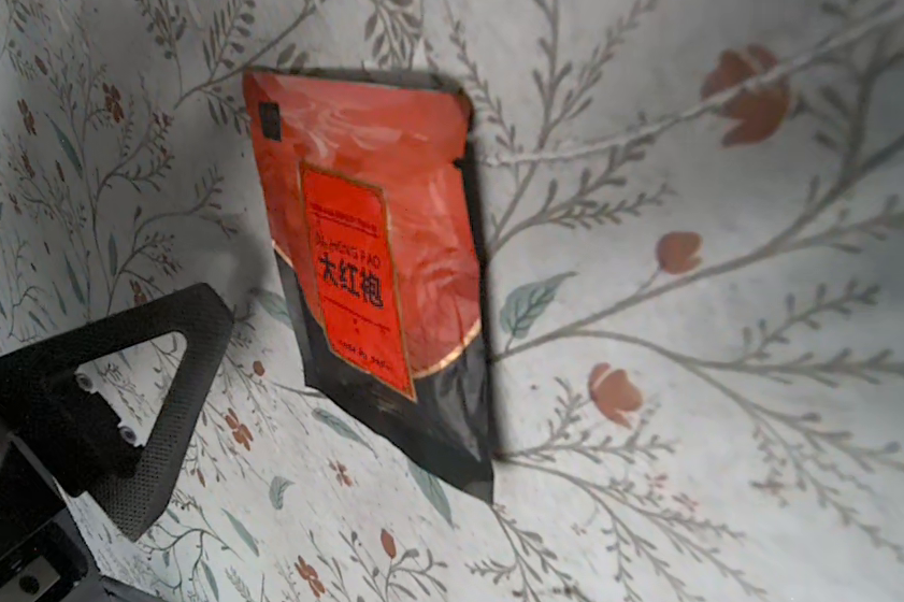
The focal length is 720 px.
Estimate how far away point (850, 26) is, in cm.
8.7
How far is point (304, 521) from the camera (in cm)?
28.0
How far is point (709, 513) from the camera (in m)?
0.132
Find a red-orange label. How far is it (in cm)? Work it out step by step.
Pixel: (347, 206)
Edges: (339, 176), (369, 373)
Span in pixels = sqrt((369 - 339)^2 + (373 - 176)^2) = 199 px
Real span: about 4.9 cm
Distance = focal length * real span / span in pixels = 720 * 4.9 / 199 = 17.7 cm
